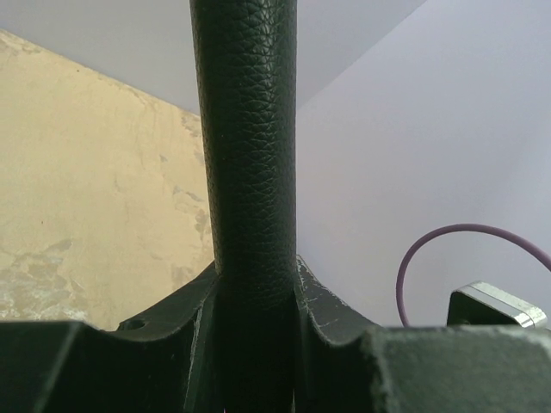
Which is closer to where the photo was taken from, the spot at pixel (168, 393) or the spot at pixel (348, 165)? spot at pixel (168, 393)
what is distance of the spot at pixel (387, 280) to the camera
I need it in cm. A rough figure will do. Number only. 76
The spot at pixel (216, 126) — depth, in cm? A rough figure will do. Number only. 7
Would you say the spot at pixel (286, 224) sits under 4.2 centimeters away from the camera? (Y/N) N
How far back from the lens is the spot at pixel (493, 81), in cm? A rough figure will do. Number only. 68
